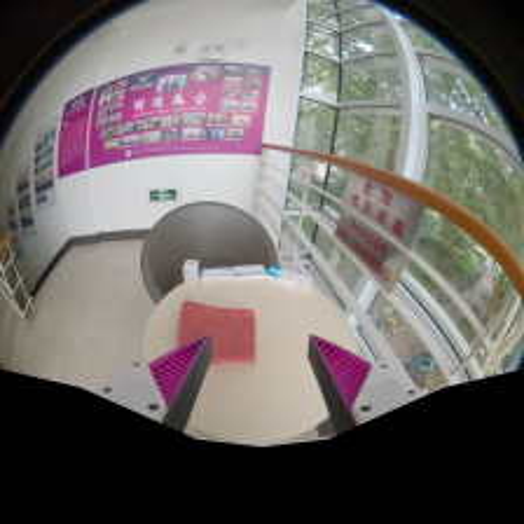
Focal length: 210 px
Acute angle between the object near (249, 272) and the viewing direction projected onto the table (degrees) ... 73 deg
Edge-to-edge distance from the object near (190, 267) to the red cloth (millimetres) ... 131 mm
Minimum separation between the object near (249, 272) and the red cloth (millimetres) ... 176 mm
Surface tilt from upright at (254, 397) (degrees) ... 90 deg
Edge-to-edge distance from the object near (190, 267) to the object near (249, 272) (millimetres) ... 134 mm
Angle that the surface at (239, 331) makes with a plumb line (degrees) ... 82 deg
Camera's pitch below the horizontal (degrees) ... 33 deg
